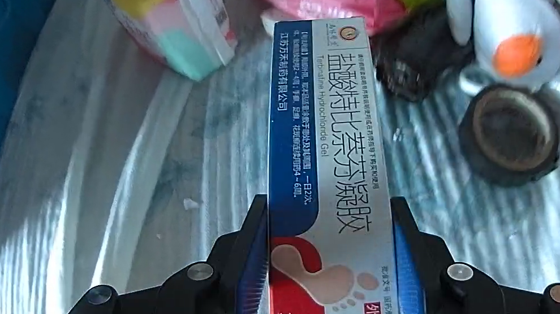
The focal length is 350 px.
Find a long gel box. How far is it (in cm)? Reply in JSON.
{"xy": [323, 181], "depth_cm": 10.6}
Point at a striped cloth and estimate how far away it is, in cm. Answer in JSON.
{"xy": [111, 181], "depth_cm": 17.8}
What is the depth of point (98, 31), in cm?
24.4
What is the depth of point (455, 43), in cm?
18.0
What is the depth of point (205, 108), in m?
0.205
